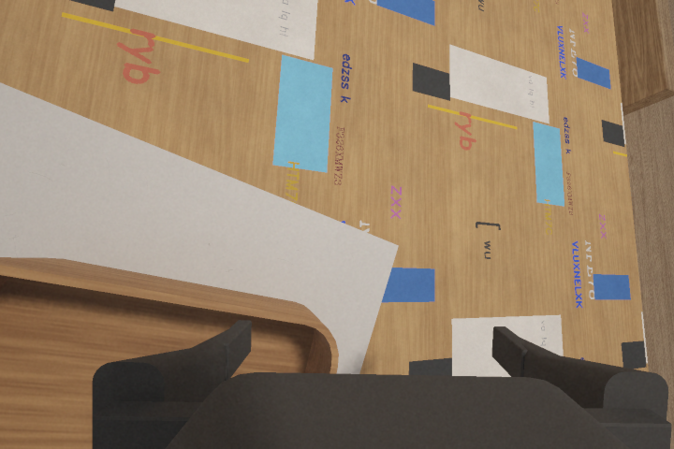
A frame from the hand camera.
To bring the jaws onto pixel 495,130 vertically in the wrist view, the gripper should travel 14.9 cm up.
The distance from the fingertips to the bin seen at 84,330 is 18.5 cm.
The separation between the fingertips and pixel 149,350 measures 15.9 cm.
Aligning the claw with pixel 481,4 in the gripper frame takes 14.1 cm right and 30.2 cm up.
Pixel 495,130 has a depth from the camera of 31.5 cm.
